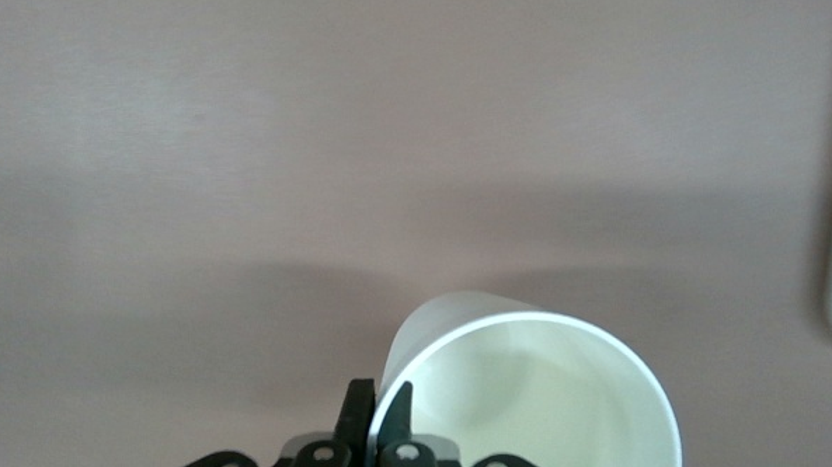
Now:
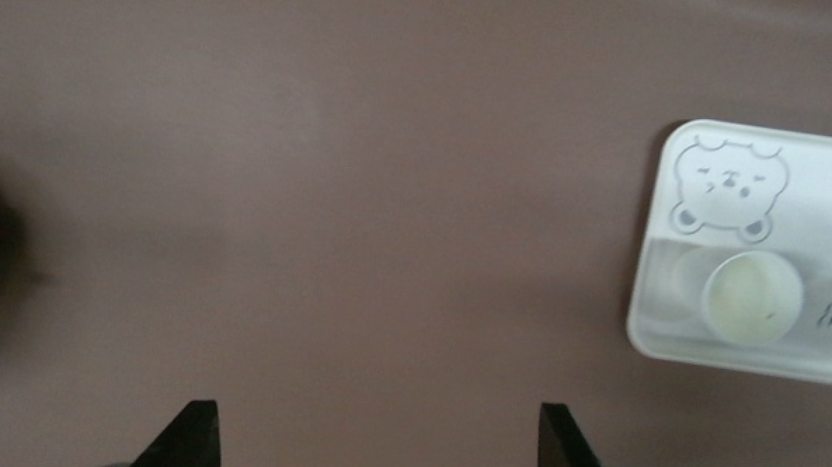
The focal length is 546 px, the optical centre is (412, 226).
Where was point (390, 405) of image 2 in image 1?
out of view
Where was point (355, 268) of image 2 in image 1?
[332, 253]
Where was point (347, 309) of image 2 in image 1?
[322, 331]
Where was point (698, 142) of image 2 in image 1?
out of view
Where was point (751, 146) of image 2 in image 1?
out of view
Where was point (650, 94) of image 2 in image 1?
out of view
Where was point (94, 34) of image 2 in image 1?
out of view
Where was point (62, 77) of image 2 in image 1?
out of view
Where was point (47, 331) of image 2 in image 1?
out of view
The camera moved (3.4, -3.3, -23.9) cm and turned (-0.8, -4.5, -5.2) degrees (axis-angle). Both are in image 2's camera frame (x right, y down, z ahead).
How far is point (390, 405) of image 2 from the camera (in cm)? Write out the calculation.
Same point in image 1: out of view, so can't triangulate
Depth ≈ 53.1 cm
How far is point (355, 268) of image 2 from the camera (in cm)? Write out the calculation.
Same point in image 1: (332, 253)
Lens distortion: small
Without the rotation = (332, 253) rotated by (0.8, 4.5, 5.2) degrees = (374, 240)
Disparity in y = 240 - 268 = -28 px
Pixels from centre = 240 - 226 = 14 px
Depth = (focal length × move down - pixels from centre × move ahead) / disparity = (546 × (-3.3) - 14 × (-23.9)) / (-28) = (-1801.8 - (-334.6)) / (-28) = -1467.2 / (-28) = 52.4 cm
